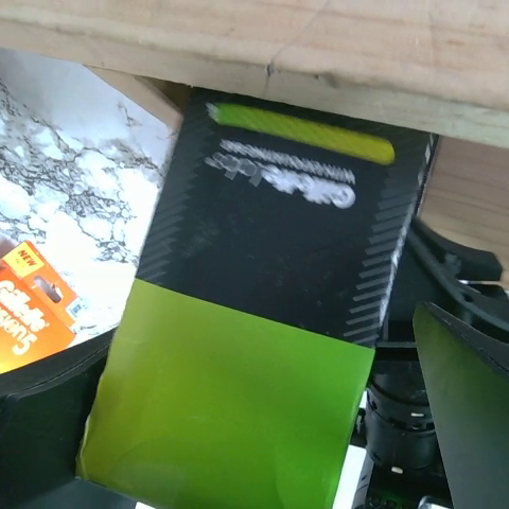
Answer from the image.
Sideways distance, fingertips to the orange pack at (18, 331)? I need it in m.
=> 0.211 m left, more or less.
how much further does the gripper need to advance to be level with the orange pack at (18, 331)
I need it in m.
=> 0.072 m along the approach axis.
